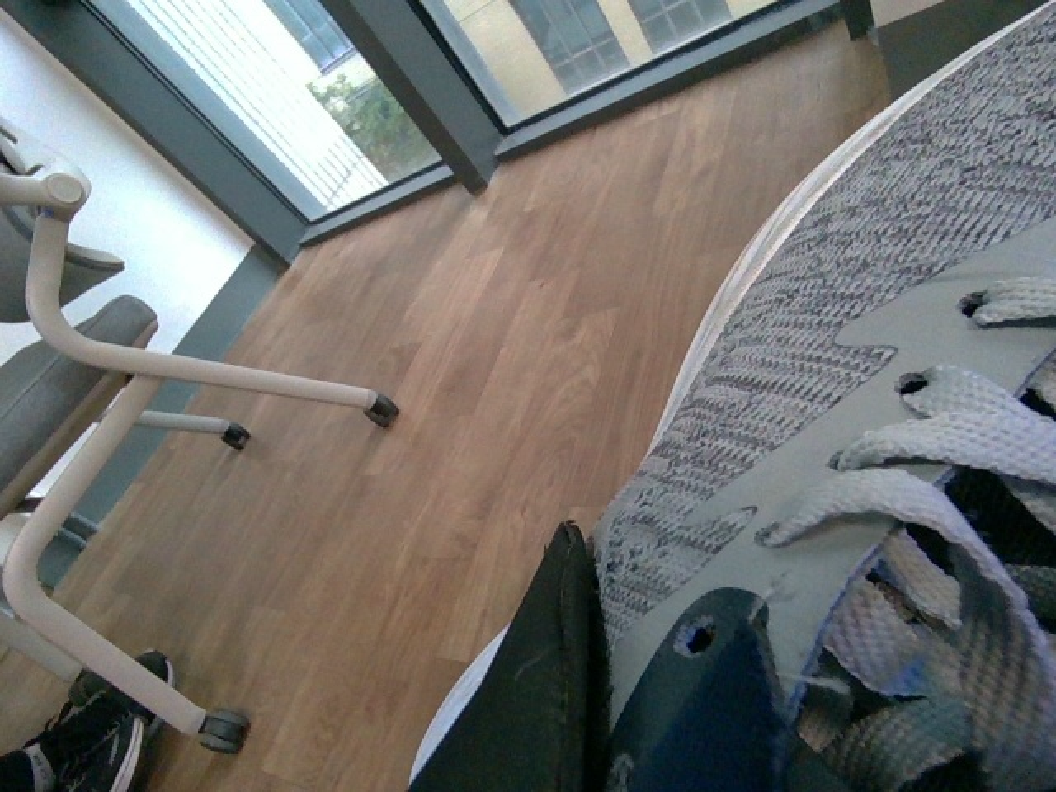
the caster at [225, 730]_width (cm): 5
